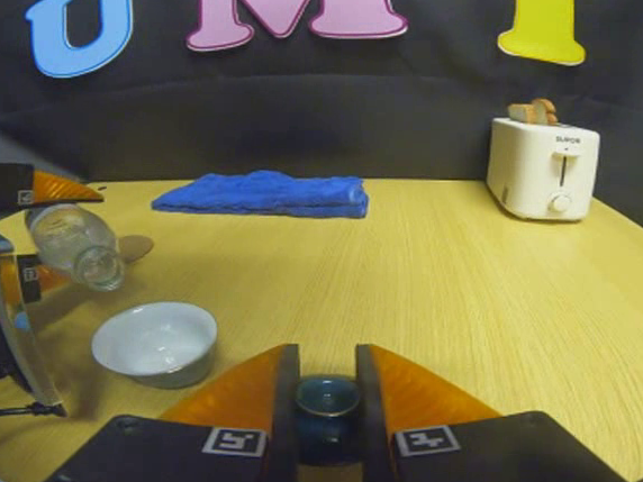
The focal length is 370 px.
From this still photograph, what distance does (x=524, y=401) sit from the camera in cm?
19.4

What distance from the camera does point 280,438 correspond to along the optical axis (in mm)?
79

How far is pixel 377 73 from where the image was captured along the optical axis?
1.870 feet

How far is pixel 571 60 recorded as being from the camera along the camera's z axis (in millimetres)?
488

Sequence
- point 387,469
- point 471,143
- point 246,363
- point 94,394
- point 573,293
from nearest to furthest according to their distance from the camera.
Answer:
point 387,469, point 246,363, point 94,394, point 573,293, point 471,143

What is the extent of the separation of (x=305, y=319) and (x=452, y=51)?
0.57m

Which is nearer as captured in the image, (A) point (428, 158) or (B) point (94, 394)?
(B) point (94, 394)

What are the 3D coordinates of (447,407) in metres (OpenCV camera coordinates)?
(0.037, 0.056, 0.091)

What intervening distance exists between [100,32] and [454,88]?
28.46 inches

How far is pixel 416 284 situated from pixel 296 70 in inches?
18.71

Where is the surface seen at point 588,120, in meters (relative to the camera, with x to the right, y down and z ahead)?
(0.558, -0.274, 0.556)

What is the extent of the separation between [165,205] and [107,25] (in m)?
0.46

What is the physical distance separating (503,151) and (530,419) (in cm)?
57.2

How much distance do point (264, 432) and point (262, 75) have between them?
0.65 metres

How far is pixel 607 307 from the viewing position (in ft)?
0.90

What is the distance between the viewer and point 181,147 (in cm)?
68.1

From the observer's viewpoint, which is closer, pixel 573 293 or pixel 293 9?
pixel 573 293

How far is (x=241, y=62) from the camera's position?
567 mm

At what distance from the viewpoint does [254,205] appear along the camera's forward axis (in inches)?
21.87

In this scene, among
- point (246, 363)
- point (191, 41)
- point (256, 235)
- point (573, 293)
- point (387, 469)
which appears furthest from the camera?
point (191, 41)

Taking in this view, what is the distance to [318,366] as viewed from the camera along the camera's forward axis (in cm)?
25.0

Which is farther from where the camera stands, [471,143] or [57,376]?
[471,143]

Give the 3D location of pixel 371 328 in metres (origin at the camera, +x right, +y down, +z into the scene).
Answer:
(0.042, 0.084, 0.292)
